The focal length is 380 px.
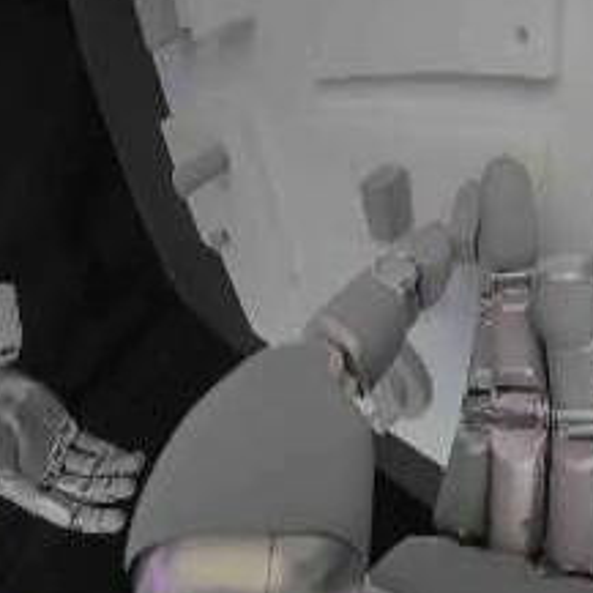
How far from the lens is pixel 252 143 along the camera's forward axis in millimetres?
218

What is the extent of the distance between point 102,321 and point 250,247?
1.205m

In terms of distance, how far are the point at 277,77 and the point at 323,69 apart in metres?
0.044

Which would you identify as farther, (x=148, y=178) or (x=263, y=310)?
(x=148, y=178)

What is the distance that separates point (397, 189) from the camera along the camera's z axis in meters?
0.134

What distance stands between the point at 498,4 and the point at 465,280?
0.303 feet

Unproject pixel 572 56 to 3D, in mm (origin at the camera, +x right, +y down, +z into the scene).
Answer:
(70, -56, 74)

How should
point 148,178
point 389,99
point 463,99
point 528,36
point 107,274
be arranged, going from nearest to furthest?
1. point 528,36
2. point 463,99
3. point 389,99
4. point 148,178
5. point 107,274

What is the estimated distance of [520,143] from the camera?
0.092 meters

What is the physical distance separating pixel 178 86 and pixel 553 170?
0.272m

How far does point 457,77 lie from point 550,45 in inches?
1.40

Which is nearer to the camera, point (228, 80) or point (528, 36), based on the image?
point (528, 36)

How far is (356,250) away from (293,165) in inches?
2.03

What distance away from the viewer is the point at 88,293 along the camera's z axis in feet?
3.995

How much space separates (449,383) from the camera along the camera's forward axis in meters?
0.188

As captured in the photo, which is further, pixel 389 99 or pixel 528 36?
pixel 389 99

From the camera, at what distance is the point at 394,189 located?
133 millimetres

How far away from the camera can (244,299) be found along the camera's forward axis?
38.9 cm

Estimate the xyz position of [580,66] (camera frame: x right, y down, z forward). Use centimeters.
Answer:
(7.3, -5.4, 7.3)

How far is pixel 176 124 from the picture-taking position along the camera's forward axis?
0.285 m

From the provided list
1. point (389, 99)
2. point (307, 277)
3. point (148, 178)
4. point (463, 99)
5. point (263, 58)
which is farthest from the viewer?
point (148, 178)

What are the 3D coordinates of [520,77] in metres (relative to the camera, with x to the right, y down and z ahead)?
(0.062, -0.054, 0.089)

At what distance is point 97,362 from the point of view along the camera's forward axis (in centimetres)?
130.0
